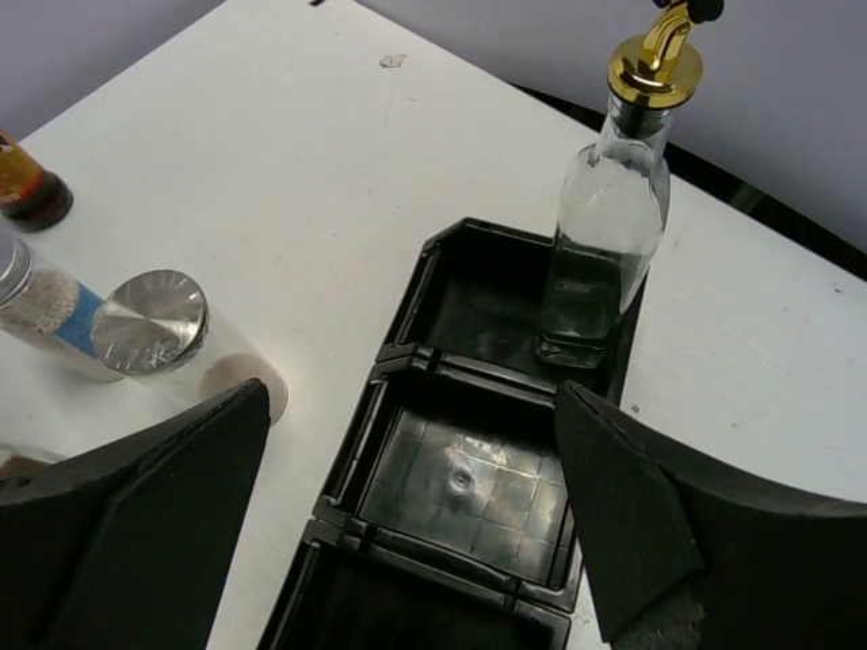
Would a move to the left bring the gripper in line with the tray seen at (354, 595)?
Yep
If the hand keeps moving straight where it points, how far until the fingertips are level with the tray seen at (354, 595)?
1.0 centimetres
